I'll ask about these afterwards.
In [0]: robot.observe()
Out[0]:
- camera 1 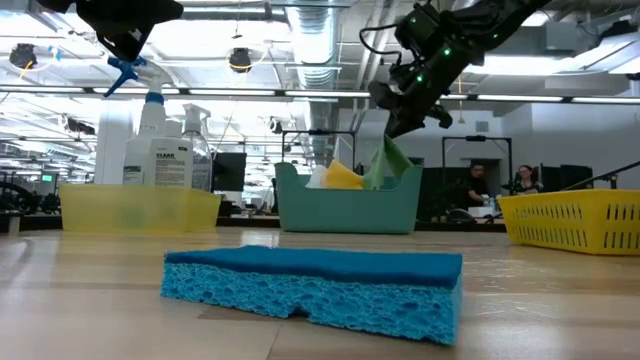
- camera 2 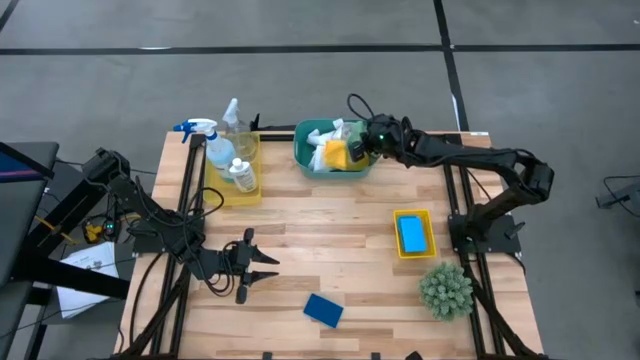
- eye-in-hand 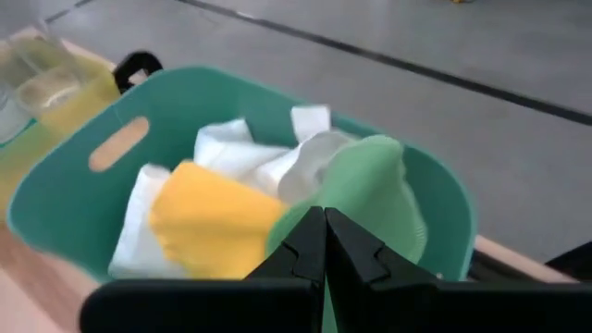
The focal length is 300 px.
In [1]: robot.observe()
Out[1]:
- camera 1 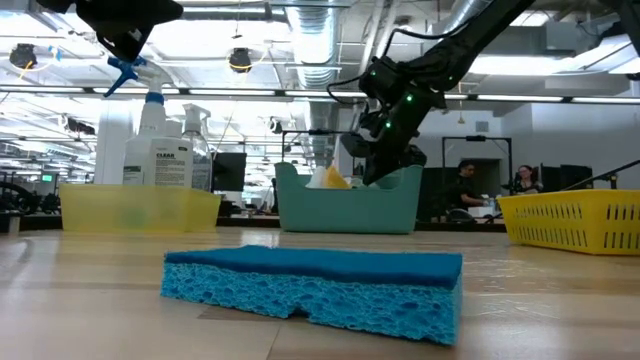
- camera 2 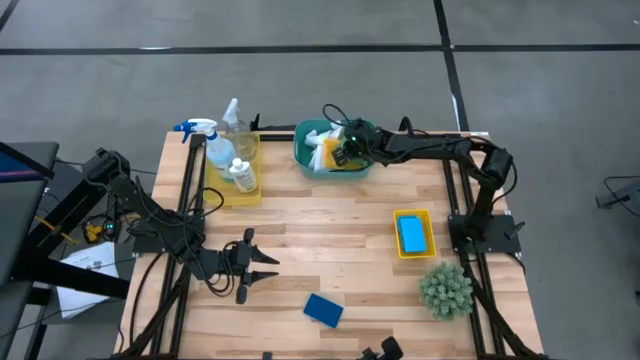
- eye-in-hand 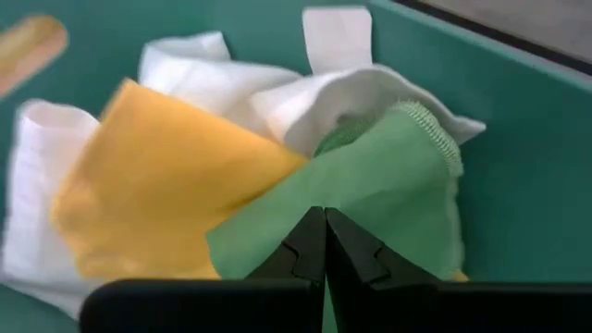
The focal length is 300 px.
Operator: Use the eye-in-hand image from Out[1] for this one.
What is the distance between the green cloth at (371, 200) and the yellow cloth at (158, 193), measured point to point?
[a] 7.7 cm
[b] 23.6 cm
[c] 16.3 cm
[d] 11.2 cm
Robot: [a] 7.7 cm
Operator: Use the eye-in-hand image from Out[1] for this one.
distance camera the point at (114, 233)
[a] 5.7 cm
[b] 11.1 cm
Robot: [b] 11.1 cm
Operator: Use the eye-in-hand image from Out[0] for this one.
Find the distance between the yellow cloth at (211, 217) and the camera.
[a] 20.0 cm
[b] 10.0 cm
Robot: [a] 20.0 cm
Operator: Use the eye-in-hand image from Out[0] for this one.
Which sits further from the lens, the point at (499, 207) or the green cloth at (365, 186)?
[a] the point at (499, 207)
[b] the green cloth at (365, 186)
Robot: [a] the point at (499, 207)
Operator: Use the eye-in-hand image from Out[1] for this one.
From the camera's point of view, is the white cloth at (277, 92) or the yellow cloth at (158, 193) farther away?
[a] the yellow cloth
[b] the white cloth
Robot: [b] the white cloth
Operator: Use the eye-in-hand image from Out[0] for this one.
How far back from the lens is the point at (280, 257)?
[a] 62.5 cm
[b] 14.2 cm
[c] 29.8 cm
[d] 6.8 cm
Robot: [d] 6.8 cm
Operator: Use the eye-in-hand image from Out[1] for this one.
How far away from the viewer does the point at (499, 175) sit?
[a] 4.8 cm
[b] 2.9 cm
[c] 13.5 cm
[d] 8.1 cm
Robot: [c] 13.5 cm
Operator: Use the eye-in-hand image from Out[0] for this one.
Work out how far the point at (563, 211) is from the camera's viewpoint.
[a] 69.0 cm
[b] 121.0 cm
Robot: [b] 121.0 cm
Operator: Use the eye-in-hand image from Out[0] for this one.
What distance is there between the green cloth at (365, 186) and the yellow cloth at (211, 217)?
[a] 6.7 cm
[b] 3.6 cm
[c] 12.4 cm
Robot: [c] 12.4 cm
